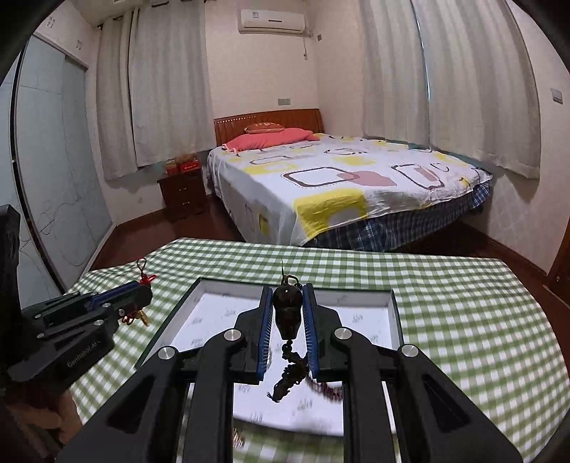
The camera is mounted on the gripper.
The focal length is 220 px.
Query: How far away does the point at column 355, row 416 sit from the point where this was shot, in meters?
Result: Maybe 0.041 m.
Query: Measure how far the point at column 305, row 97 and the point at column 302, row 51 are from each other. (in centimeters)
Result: My estimate is 69.5 cm.
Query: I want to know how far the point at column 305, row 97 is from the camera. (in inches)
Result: Looks like 94.3 in.
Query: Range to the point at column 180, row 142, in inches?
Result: 76.5 in.
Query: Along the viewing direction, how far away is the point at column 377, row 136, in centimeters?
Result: It's 175.5 cm away.
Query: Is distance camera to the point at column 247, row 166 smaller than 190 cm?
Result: Yep
